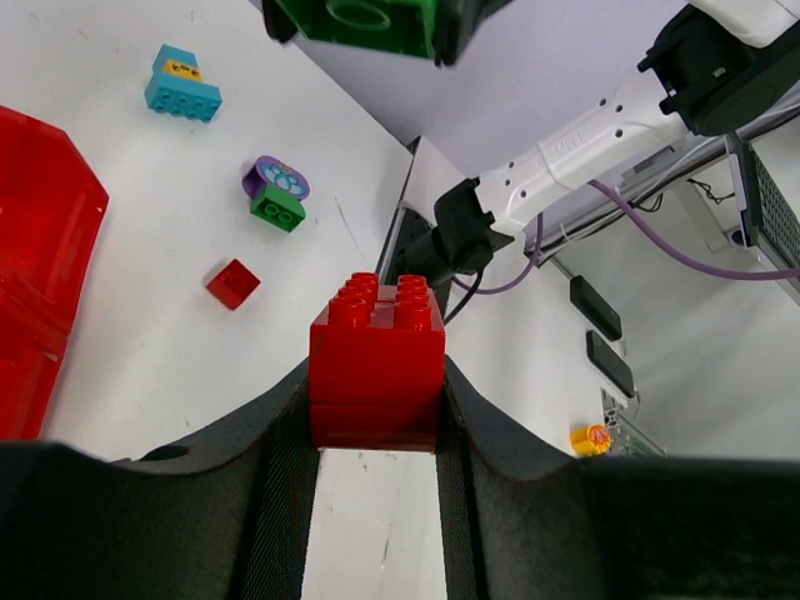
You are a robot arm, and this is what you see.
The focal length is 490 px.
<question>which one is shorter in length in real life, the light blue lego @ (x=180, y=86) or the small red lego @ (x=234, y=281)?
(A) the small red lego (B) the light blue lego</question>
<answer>A</answer>
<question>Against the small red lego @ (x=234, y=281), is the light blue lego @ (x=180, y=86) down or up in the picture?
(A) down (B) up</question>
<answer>B</answer>
